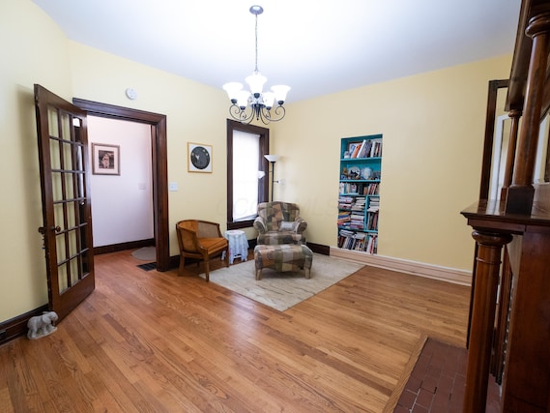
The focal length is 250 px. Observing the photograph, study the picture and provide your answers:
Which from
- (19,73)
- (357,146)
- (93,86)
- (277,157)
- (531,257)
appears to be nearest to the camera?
(531,257)

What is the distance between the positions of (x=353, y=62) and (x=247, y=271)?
304 cm

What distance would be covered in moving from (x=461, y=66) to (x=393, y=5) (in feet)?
5.57

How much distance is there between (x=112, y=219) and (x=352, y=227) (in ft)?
13.7

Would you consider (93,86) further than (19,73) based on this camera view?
Yes

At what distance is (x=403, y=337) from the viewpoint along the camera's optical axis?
2122 millimetres

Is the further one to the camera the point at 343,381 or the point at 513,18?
the point at 513,18

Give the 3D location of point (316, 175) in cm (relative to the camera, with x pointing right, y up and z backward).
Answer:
(74, 55, -453)

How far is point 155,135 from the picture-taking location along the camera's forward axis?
3458mm

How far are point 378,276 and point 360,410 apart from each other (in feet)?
7.50

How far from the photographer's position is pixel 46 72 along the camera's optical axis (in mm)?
2308

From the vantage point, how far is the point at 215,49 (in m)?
2.83

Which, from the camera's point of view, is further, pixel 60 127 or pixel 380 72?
pixel 380 72

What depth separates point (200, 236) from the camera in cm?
386

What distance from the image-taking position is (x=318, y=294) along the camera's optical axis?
2.91 metres

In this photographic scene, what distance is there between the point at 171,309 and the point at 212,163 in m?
2.28

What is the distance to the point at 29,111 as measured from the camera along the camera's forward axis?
2.13m

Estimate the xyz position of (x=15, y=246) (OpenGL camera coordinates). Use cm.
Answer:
(-210, -32, -208)

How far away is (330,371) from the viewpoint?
173 centimetres

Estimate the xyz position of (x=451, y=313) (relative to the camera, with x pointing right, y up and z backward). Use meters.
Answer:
(1.75, -1.06, -2.49)

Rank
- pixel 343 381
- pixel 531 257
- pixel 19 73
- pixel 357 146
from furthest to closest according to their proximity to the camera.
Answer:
pixel 357 146, pixel 19 73, pixel 343 381, pixel 531 257

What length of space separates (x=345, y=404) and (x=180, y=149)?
3.42 m

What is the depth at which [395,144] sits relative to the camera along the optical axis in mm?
3662
